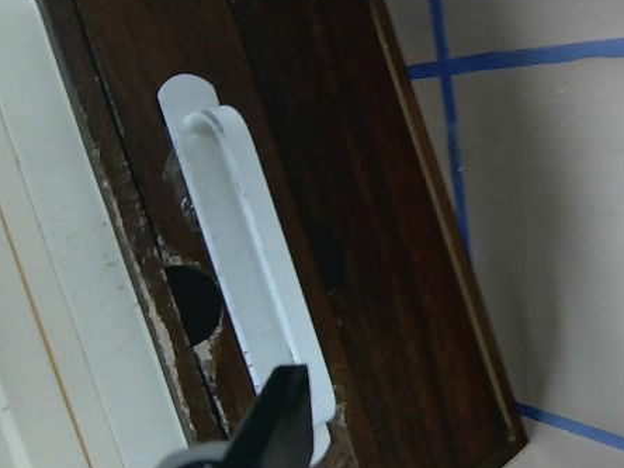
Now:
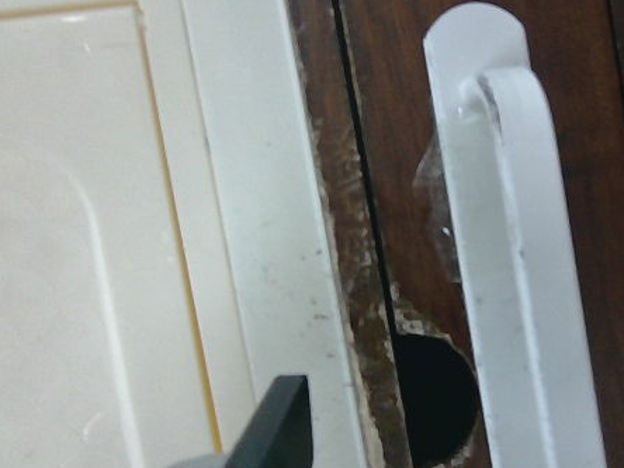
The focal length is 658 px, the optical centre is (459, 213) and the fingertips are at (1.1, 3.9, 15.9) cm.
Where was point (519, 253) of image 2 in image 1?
[243, 195]
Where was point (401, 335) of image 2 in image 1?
[167, 266]
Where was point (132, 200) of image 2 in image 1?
out of view
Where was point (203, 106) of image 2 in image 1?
[12, 137]
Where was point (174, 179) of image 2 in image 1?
out of view
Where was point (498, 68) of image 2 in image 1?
[210, 107]
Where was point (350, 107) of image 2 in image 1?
[117, 134]
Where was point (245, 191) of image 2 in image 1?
[49, 189]
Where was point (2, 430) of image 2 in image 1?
out of view
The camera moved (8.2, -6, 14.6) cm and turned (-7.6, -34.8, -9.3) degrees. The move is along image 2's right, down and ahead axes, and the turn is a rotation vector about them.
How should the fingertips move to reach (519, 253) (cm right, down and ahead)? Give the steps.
In image 1: (243, 195)
Lens distortion: small
Corrected for the turn = (243, 195) rotated by (7.6, 34.8, 9.3) degrees = (668, 103)
Parallax in y = 103 - 253 = -150 px
Pixels from centre = 103 - 213 = -110 px
Depth = (focal length · move down - pixels from centre · move ahead) / parallax = (658 · (-6) - (-110) · 14.6) / (-150) = (-3948 - (-1606)) / (-150) = -2342 / (-150) = 15.6 cm
Right of the camera = (x - centre x) · depth / focal length = (519 - 459) · 15.6 / 658 = 1.4 cm
Down from the camera = (y - centre y) · depth / focal length = (253 - 213) · 15.6 / 658 = 0.9 cm
Offset = (right, down, depth) - fingertips = (1.4, 0.9, 15.6) - (1.1, 3.9, 15.9) = (0.3, -3.0, -0.3) cm
Between the fingers? no
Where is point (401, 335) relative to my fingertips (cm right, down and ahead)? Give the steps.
In image 1: (167, 266)
Lens distortion: small
Corrected for the turn = (167, 266) rotated by (7.6, 34.8, 9.3) degrees = (587, 163)
Parallax in x = 587 - 401 = 186 px
Pixels from centre = 587 - 459 = 128 px
Depth = (focal length · move right - pixels from centre · move ahead) / parallax = (658 · 8.2 - 128 · 14.6) / 186 = (5395.6 - 1868.8) / 186 = 3526.8 / 186 = 19.0 cm
Right of the camera = (x - centre x) · depth / focal length = (401 - 459) · 19.0 / 658 = -1.7 cm
Down from the camera = (y - centre y) · depth / focal length = (335 - 213) · 19.0 / 658 = 3.5 cm
Offset = (right, down, depth) - fingertips = (-1.7, 3.5, 19.0) - (1.1, 3.9, 15.9) = (-2.8, -0.4, 3.1) cm
Between the fingers? no
